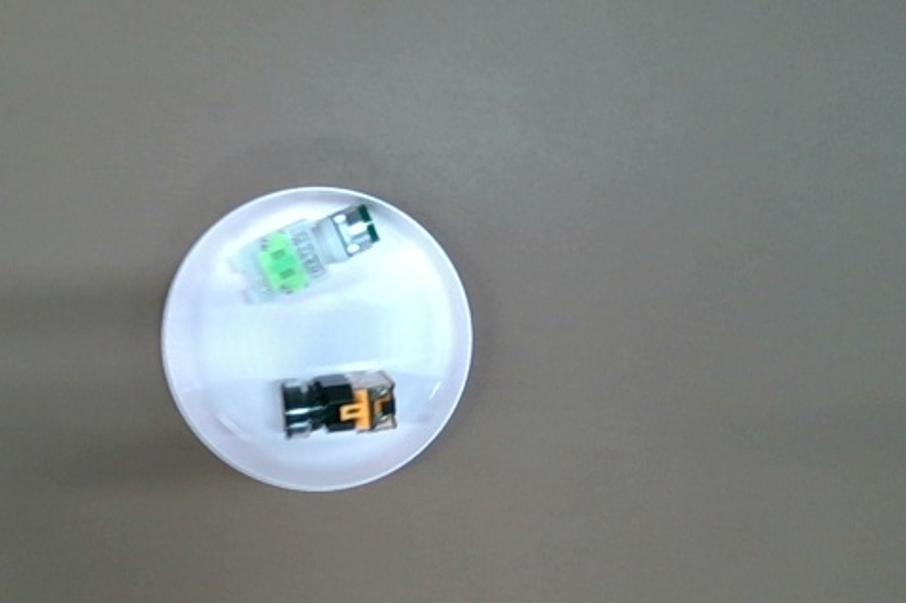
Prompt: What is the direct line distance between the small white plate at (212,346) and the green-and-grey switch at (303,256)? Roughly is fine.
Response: about 0.09 meters

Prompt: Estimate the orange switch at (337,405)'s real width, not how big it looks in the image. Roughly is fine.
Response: about 0.04 meters

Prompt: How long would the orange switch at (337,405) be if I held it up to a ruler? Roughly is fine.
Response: about 0.07 meters

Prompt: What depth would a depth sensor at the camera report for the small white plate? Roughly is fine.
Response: about 0.45 meters

